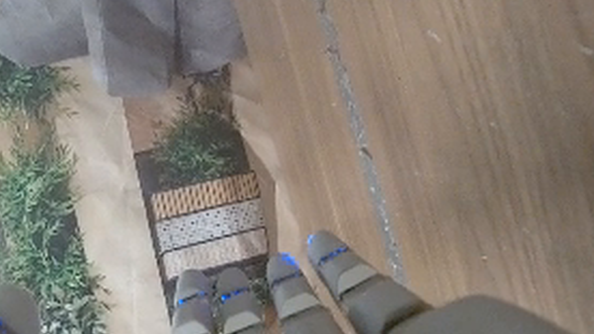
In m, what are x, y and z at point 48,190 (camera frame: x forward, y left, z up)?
(0.481, 0.262, -0.022)

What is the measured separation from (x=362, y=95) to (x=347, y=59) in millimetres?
22

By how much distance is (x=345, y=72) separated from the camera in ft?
0.970

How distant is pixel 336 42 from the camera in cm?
29.6

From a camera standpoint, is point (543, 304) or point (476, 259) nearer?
point (543, 304)

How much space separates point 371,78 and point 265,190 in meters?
0.298

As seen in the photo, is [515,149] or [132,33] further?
[132,33]

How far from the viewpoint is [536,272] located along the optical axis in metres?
0.171

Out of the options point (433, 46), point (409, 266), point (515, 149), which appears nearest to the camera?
point (515, 149)

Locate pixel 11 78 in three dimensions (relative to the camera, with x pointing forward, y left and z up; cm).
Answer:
(48.6, 29.6, 8.3)

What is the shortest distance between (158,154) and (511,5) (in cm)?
40.8

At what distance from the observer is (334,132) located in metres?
0.340

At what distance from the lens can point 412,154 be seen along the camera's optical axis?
0.782ft

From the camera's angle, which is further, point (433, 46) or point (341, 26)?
point (341, 26)

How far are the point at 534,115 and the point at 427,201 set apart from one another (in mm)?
84

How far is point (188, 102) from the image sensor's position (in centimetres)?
52.5

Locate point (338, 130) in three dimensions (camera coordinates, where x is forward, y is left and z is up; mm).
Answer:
(331, -25, 20)

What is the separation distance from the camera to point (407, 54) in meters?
0.221

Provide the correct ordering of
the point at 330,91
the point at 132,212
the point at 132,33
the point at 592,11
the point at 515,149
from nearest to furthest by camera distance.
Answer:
1. the point at 592,11
2. the point at 515,149
3. the point at 330,91
4. the point at 132,212
5. the point at 132,33

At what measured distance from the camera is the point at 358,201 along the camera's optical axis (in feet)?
1.070

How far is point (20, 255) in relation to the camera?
1.546 feet

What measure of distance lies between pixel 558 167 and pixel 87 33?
1.624 ft

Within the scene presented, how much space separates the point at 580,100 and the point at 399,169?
117mm
